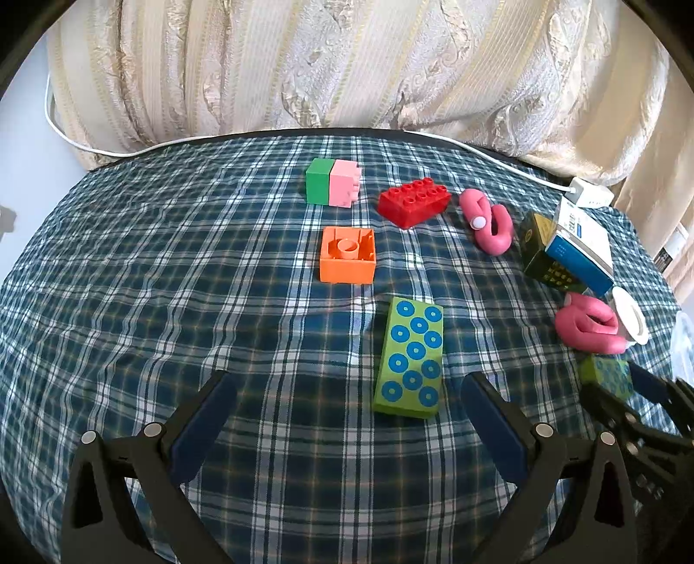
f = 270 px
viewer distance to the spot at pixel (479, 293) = 16.8 centimetres
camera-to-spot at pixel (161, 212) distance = 20.9 centimetres
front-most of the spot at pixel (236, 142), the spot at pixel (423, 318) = the spot at pixel (423, 318)
